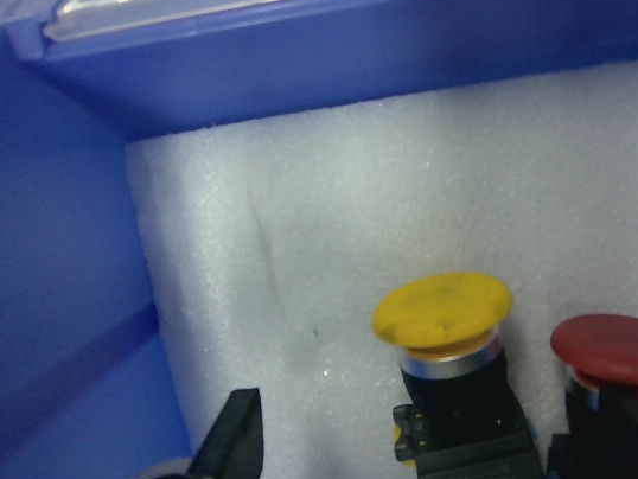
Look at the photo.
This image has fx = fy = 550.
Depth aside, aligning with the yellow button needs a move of 0 cm to the right and 3 cm up.
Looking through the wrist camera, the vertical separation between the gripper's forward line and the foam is 6 cm up.
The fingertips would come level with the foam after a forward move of 2 cm.
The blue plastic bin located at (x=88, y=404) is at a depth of 14 cm.
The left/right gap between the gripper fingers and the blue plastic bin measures 9 cm to the left.
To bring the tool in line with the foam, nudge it right.
